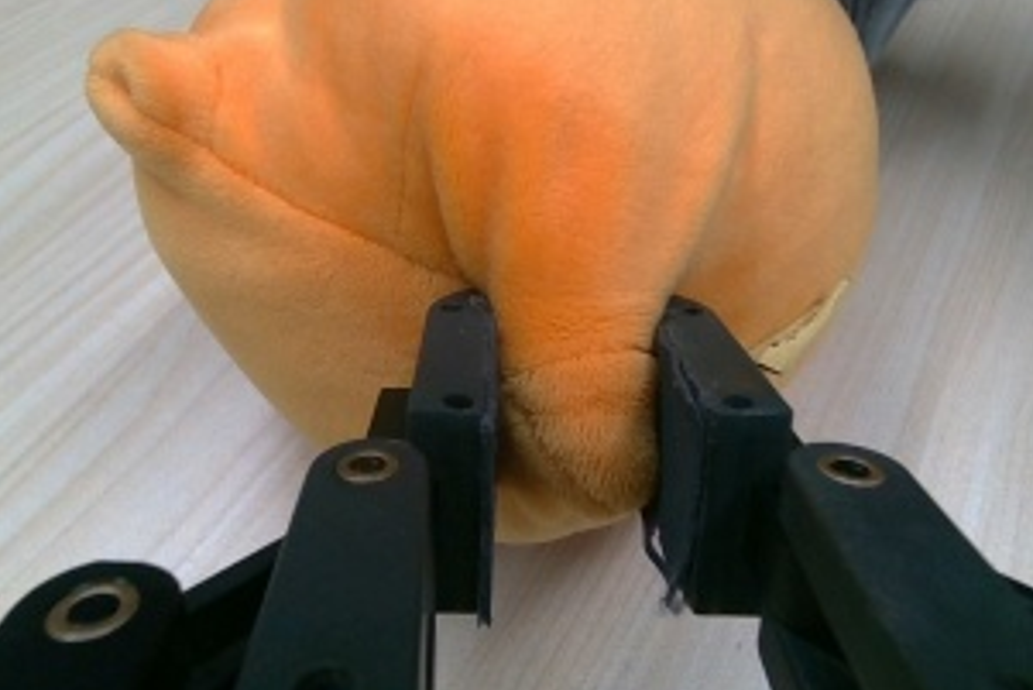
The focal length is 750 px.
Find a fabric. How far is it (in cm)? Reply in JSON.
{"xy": [571, 420], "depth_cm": 8.9}
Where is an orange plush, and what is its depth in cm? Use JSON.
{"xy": [530, 193], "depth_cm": 8.7}
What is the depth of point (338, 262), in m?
0.101
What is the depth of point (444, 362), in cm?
8.3
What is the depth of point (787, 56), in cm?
9.6
